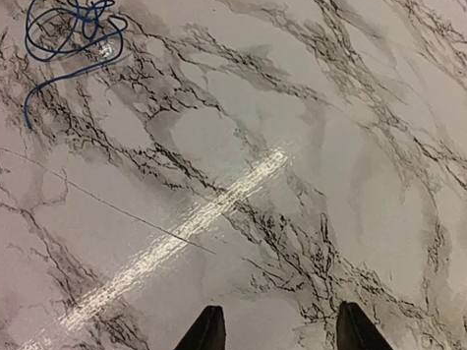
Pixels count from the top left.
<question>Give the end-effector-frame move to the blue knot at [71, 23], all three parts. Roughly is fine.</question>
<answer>You'd move 7 in left, 3 in up and 8 in forward.</answer>
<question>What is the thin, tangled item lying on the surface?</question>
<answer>A blue string or cord</answer>
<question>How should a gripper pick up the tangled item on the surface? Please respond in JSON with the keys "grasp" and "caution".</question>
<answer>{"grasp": "Close the fingers gently around the bunched loops, near the surface.", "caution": "Lift slowly, as the loose end may trail or snag, and avoid scraping the surface."}</answer>
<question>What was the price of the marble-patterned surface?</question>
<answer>The price of the surface cannot be determined from the photo.</answer>
